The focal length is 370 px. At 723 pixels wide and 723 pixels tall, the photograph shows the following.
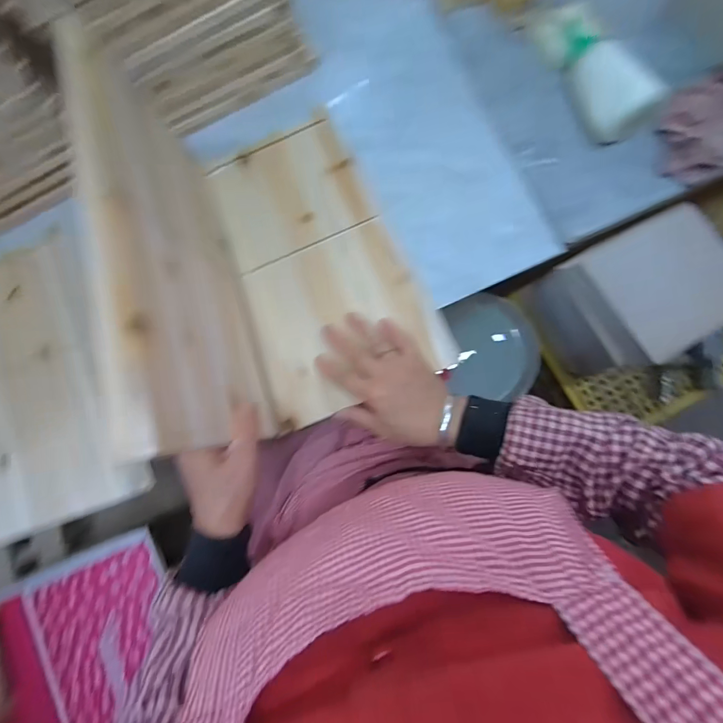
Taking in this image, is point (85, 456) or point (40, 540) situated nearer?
point (85, 456)

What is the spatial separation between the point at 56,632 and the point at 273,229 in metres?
0.910

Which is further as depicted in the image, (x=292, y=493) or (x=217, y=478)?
(x=292, y=493)

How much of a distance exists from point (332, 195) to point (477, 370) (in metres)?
0.489

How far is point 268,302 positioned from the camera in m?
0.449

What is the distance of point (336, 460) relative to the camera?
0.511 m

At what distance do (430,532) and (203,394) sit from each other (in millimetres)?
213

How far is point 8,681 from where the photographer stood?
0.718 m

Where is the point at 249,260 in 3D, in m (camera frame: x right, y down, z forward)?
(-0.136, -0.122, 0.449)

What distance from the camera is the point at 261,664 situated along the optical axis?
0.186 meters

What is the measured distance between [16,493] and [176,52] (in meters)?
0.534

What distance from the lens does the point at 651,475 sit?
292mm

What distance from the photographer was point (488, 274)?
45.1 centimetres

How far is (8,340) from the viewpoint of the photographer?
48.8 cm

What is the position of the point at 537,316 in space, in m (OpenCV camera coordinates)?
(0.365, -0.094, 0.768)

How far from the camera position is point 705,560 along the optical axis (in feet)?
0.673

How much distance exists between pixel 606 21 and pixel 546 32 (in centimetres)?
19.2

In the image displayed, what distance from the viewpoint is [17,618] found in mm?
752

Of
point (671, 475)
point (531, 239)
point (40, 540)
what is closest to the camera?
point (671, 475)

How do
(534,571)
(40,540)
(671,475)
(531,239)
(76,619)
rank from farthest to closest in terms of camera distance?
1. (40,540)
2. (76,619)
3. (531,239)
4. (671,475)
5. (534,571)

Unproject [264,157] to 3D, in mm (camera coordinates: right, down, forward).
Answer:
(-123, -259, 472)

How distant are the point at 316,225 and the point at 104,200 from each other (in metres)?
0.235

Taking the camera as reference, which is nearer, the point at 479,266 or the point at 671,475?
the point at 671,475
